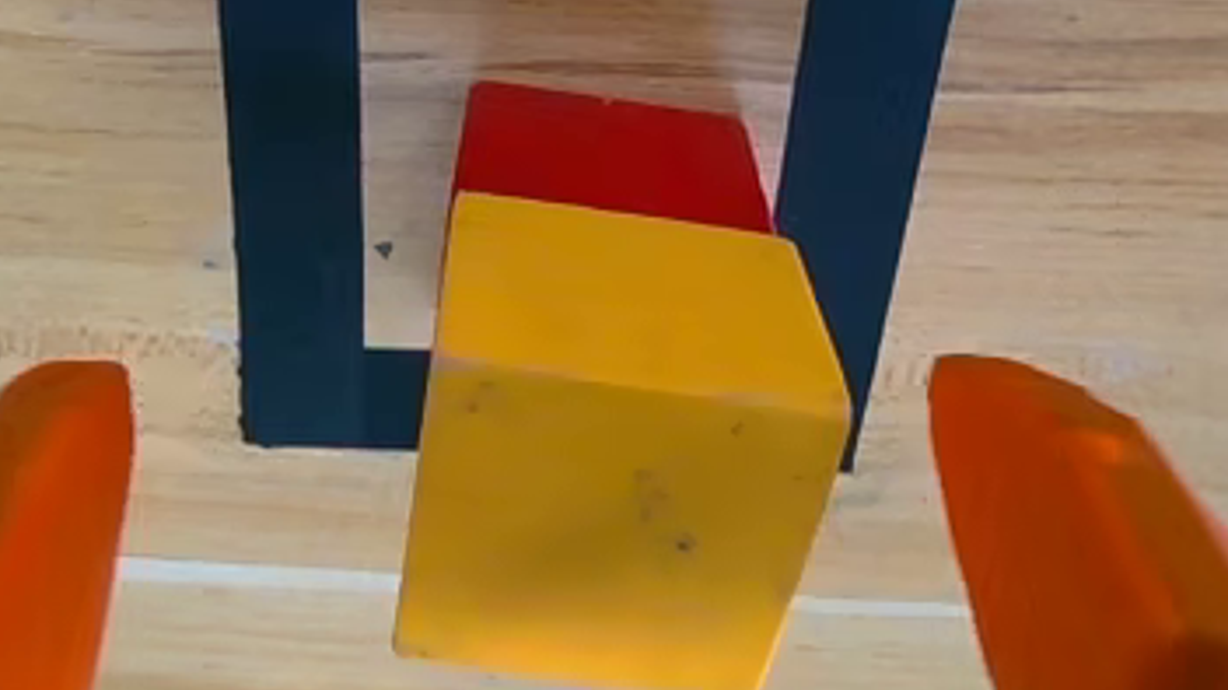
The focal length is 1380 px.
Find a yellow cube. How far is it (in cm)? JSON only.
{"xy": [638, 408], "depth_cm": 13.0}
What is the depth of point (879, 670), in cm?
25.2
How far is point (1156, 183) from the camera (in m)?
0.200
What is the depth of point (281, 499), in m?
0.239
